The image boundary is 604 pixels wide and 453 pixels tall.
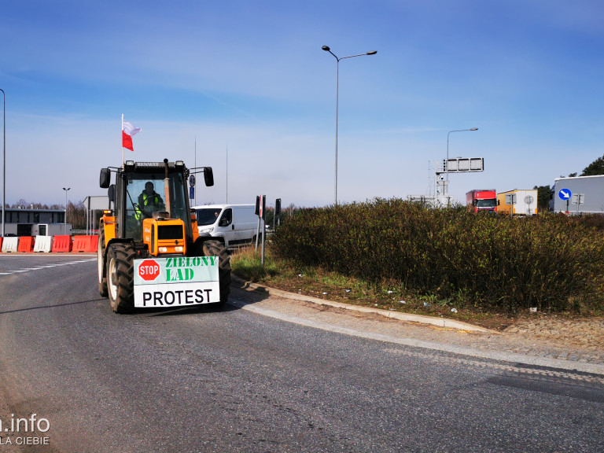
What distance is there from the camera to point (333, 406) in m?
4.70

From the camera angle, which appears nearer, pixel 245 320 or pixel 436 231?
pixel 245 320

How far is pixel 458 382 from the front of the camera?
5.50 meters

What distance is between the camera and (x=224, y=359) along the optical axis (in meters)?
6.20

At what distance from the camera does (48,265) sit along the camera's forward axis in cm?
2016

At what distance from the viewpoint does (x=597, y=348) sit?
686cm

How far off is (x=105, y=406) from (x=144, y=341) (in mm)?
2470

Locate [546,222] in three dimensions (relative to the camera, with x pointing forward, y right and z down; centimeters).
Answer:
(1115, 492, -7)

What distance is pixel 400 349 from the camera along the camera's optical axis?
6.86 metres

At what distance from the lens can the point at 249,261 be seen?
15492 millimetres

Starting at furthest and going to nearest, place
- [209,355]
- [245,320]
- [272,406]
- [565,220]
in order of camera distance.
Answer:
[565,220], [245,320], [209,355], [272,406]

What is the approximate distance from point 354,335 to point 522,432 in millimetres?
3546

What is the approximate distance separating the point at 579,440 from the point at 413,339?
11.1 feet

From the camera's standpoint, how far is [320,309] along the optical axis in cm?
967

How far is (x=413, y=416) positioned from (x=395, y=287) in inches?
243

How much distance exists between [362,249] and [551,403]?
6.64m

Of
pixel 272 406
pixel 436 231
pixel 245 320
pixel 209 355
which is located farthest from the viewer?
pixel 436 231

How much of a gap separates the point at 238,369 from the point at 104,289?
6044 millimetres

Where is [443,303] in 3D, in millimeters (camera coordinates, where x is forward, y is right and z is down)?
(9325, 2404, 1314)

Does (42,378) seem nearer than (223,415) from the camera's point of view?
No

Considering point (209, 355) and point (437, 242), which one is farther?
point (437, 242)

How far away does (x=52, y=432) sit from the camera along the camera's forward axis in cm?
403

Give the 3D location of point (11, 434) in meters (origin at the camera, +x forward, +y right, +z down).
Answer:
(3.99, -2.26, 1.62)
